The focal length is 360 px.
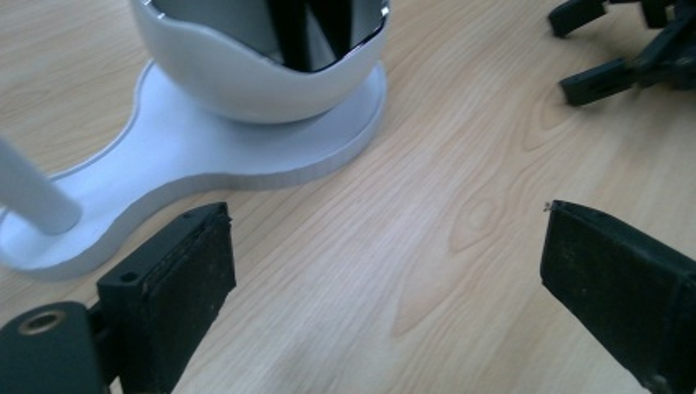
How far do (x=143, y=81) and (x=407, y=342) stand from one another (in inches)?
9.21

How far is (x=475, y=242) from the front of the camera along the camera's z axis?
0.653ft

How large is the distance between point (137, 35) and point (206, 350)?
0.263 metres

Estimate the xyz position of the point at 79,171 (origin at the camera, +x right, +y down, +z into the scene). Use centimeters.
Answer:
(-15.0, -1.4, 19.7)

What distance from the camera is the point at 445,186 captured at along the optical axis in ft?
0.720

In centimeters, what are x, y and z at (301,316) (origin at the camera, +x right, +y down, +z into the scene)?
(-2.3, 5.7, 17.2)

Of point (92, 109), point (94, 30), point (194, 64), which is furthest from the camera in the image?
point (94, 30)

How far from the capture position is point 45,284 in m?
0.174

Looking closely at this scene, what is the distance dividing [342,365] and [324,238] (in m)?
0.064

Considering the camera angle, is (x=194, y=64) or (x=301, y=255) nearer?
(x=194, y=64)

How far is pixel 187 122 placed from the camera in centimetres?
22.2

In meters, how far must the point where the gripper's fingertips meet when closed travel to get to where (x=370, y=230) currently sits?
0.087

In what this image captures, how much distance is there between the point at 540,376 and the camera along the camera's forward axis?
0.531 feet

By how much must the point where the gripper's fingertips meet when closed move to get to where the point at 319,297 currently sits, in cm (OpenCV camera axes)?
(-2.4, 4.3, 6.4)

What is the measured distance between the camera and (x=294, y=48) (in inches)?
9.87

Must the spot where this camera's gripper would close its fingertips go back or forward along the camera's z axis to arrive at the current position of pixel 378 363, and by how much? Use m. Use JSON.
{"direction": "forward", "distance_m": 0.048}

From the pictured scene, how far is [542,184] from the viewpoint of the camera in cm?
22.4

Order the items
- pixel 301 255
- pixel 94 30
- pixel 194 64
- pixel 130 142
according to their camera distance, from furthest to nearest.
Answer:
pixel 94 30, pixel 130 142, pixel 301 255, pixel 194 64

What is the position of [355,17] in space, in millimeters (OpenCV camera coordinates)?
(4, -114, 225)

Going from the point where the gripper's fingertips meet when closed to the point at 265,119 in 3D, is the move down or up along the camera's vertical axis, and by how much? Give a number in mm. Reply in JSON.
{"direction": "up", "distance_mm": 49}

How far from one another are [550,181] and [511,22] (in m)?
0.186

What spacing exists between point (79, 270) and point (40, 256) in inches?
0.67

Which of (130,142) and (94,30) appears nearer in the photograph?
(130,142)

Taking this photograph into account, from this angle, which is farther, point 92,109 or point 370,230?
point 92,109

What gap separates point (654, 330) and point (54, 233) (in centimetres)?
23.0

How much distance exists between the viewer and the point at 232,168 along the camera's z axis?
0.204 meters

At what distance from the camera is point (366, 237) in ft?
0.648
